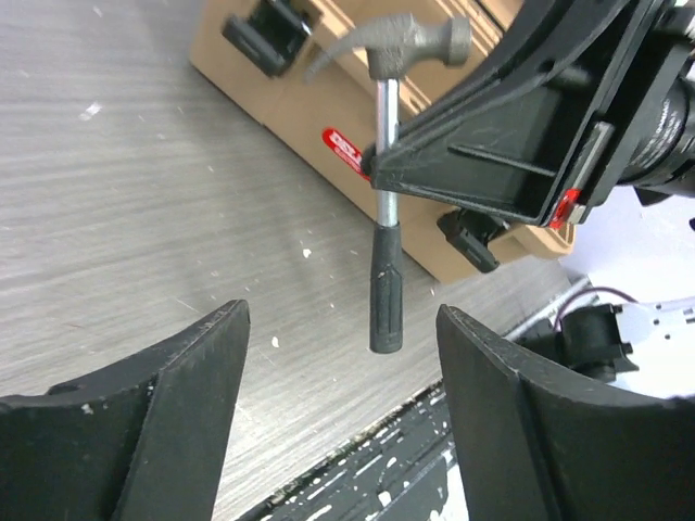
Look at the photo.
Which of the silver shaft or the black latch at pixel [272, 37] could a straight wire from the camera reach using the shorter length?
Options: the silver shaft | the black latch
the silver shaft
If y coordinates were measured upward from the bottom edge of the photo, which of the silver shaft or the dark tool handle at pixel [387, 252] would have the larger y?
Options: the dark tool handle | the silver shaft
the silver shaft
Between the dark tool handle and the black latch, which has the smaller pixel column number, counting from the image's left edge: the dark tool handle or the black latch?
Options: the dark tool handle | the black latch
the black latch
If the black latch slid steadily leftward across the picture while the dark tool handle stayed put, would their side-to-side gap shrink at first?
Options: yes | no
no
If the dark tool handle gets picked up only if it is not farther from the camera than the black latch, does the dark tool handle get picked up?
Options: no | yes
yes
